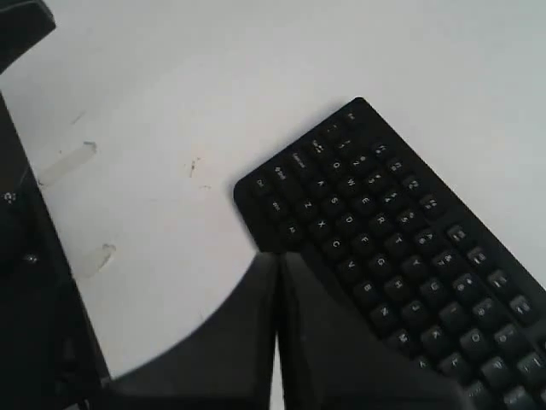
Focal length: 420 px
Is the black structure at (34, 283) less than 25 in from where the fingers end? Yes or no?

yes

What is the lateral distance, with direction, from the gripper tips to the keyboard at (401, 238)? Reply in plain English.

The sideways correction needed to align the end effector with the keyboard at (401, 238) is 3.6 in to the right.

How much more must the gripper move forward for its fingers to be level with the keyboard at (401, 238)? Reply in plain English.

In the gripper's forward direction, the gap from the tips to the keyboard at (401, 238) measures 6.6 in.

